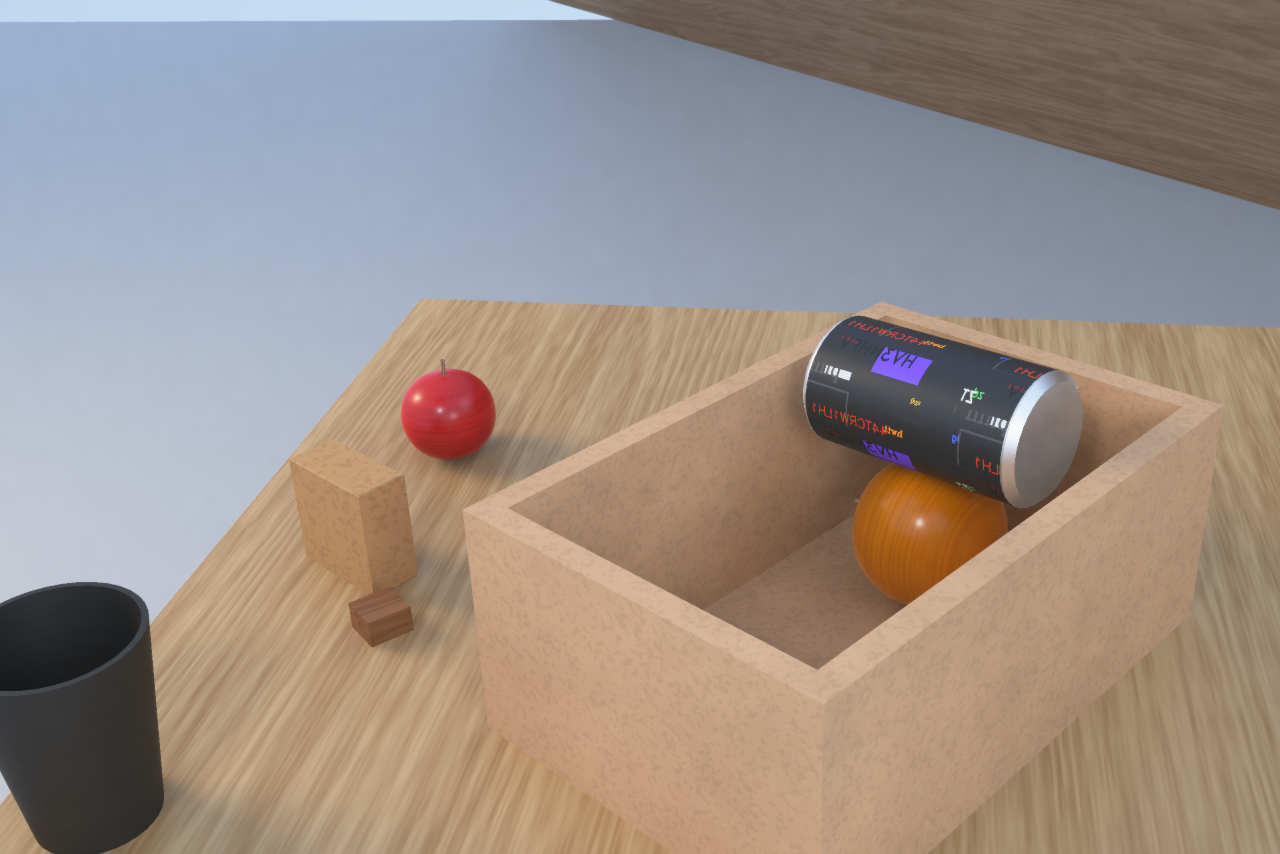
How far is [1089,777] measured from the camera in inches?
25.06

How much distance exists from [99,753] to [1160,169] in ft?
10.379

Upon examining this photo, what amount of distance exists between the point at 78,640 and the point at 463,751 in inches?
7.04

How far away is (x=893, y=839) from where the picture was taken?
22.56 inches

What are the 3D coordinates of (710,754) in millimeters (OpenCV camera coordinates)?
(27, 127, 561)

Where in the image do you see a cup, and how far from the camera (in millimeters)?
(83, 724), 583 millimeters

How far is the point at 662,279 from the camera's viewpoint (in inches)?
114.35

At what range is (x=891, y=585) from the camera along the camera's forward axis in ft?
2.370

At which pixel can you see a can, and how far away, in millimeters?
[944, 409], 664 millimeters

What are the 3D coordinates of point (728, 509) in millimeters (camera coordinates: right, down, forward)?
(46, 43, 746)

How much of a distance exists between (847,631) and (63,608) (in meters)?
0.373

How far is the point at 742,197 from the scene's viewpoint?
3330 mm

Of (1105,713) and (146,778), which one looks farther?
(1105,713)

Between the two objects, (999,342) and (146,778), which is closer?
(146,778)

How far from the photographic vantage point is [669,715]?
1.877 feet

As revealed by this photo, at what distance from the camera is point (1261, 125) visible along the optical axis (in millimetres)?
3076

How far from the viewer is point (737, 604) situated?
0.760 metres

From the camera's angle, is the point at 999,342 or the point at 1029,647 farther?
the point at 999,342

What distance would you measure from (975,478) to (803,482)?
5.55 inches
